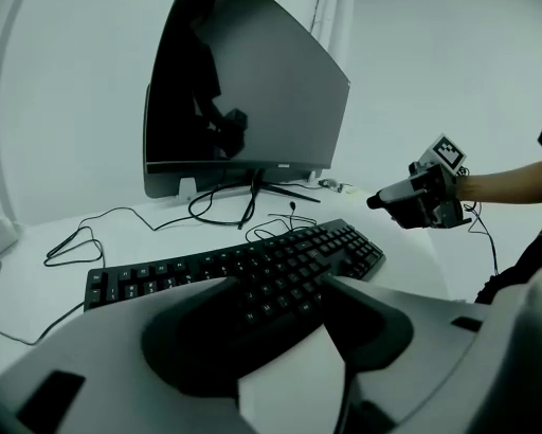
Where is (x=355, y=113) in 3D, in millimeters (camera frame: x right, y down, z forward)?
(501, -607, 759)

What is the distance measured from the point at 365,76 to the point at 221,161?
1.02 meters

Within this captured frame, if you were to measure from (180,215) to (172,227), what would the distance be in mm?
44

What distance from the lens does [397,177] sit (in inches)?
29.58

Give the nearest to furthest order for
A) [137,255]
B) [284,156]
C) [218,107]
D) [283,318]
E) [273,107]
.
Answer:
[283,318]
[137,255]
[218,107]
[273,107]
[284,156]

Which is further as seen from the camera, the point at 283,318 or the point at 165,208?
the point at 165,208

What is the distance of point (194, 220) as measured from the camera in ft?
1.01

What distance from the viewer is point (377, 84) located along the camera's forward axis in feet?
2.02

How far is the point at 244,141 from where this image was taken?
0.29 metres

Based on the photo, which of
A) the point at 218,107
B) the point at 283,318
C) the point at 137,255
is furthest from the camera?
the point at 218,107

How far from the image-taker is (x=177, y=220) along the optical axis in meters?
0.29

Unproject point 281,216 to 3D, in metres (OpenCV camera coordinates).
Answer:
(0.025, -0.001, 0.395)

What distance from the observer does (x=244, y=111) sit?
258 mm

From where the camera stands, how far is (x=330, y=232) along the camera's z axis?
0.30 metres

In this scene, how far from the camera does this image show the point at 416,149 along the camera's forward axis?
637 millimetres

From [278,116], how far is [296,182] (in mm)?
398

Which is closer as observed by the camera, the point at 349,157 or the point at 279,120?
the point at 279,120

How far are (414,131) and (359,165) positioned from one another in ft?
1.25

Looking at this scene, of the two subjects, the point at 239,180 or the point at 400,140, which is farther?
the point at 400,140

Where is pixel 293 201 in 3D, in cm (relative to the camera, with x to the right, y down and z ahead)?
(7.1, -4.7, 49.4)

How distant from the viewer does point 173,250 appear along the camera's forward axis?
0.23m

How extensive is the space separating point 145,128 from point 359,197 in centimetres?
81.7

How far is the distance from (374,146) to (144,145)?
1029 mm
